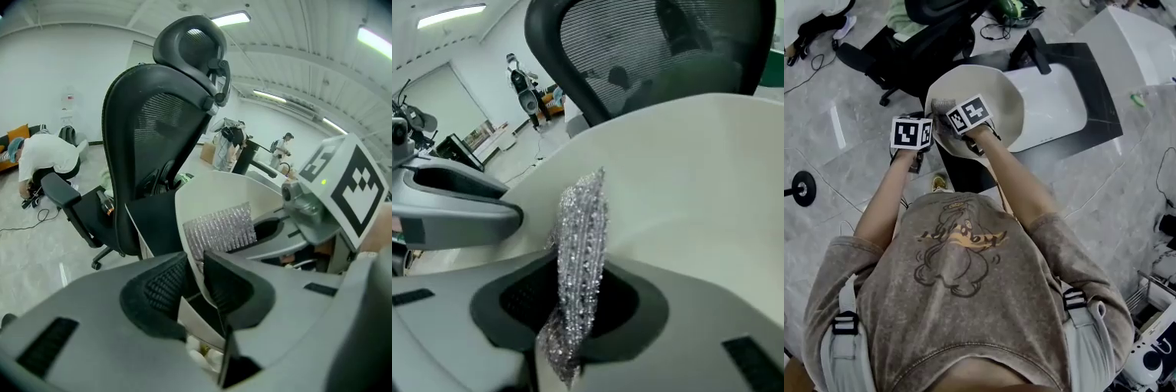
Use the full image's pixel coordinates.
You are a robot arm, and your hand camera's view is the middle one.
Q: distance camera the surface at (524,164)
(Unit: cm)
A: 225.4 centimeters
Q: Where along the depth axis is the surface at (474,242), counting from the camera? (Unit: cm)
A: 7.9 centimeters
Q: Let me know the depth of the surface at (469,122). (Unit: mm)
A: 2614 millimeters
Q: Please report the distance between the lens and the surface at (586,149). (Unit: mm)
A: 127 millimeters
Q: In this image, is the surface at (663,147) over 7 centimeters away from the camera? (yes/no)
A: yes
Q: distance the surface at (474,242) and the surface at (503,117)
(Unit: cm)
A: 430.4 centimeters
